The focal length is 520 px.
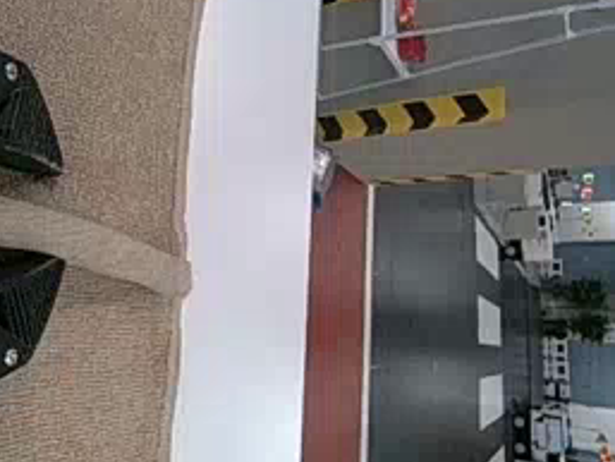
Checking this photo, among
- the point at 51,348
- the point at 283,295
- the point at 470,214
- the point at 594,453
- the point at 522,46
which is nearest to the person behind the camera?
the point at 51,348

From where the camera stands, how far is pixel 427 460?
4037 millimetres

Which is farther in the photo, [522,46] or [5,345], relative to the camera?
[522,46]

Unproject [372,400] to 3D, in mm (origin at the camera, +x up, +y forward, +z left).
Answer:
(-970, 3077, -354)

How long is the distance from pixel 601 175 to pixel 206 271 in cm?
1389.2

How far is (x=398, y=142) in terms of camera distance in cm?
228.3

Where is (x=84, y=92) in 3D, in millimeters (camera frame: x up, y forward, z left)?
(60, 212, 96)

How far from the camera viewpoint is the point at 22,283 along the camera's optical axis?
149 millimetres

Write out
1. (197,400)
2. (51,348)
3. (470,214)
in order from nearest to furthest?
(51,348) < (197,400) < (470,214)

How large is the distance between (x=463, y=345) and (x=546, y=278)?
27.582 feet

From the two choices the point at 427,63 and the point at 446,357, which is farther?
the point at 446,357

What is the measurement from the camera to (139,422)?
235 mm

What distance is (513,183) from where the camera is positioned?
678.0cm

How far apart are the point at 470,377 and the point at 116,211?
5.798 meters

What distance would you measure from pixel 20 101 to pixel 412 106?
6.688ft

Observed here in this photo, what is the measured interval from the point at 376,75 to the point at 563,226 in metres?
11.917

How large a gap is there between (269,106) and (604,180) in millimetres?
13783

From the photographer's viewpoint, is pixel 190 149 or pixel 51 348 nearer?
pixel 51 348

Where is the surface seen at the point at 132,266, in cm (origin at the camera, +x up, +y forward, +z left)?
(-1.5, 21.1, 7.3)

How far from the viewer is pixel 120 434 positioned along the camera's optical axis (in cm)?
22.6

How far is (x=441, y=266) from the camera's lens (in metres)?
4.723

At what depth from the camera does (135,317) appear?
23.5 centimetres

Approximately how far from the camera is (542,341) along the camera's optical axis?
12779mm
